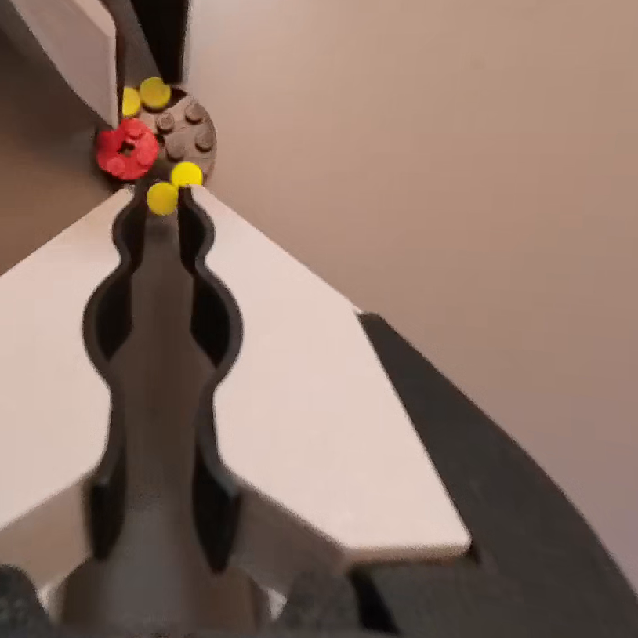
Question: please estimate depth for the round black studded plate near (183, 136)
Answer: 15.4 centimetres

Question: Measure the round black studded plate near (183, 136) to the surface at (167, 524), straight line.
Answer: 9.6 centimetres

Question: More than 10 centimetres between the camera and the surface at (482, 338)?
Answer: yes

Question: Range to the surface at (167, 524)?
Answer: 15.5 centimetres

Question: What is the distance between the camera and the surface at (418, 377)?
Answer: 9.0 centimetres

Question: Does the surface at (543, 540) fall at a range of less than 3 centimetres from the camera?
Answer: no

